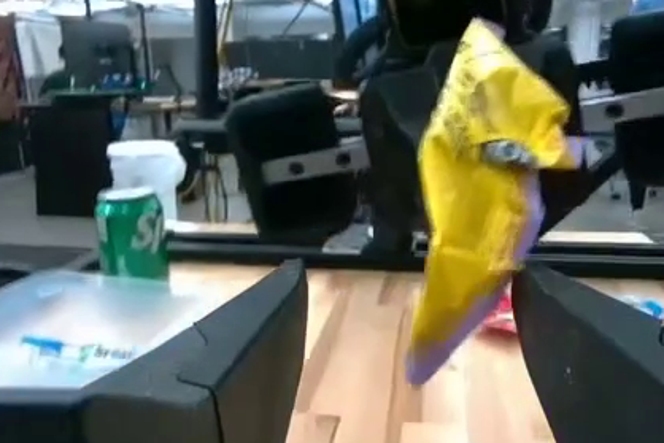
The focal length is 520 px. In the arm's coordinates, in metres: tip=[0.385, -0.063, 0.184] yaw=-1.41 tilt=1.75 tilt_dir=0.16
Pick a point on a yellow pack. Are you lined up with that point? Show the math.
Yellow pack: at (499, 105)
Where the gripper would land, going straight down: (412, 281)
Offset right in the picture ≈ 0.015 m
Offset up in the picture ≈ -0.002 m
Picture right, in the arm's axes = (cos(yaw), sin(yaw)) = (cos(-1.41), sin(-1.41)) = (0.160, -0.987)
Picture up, in the arm's axes = (-sin(yaw), cos(yaw)) = (0.987, 0.160)
Move = offset right × picture right + offset up × picture up = 0.015 × (0.160, -0.987) + (-0.002) × (0.987, 0.160) = (0.000, -0.015) m
New position = tip + move = (0.385, -0.063) + (0.000, -0.015) = (0.385, -0.078) m
Distance to move = √(0.000² + (-0.015)²) = 0.015 m
Lined up (within 0.02 m)? 0.015 < 0.02, so yes
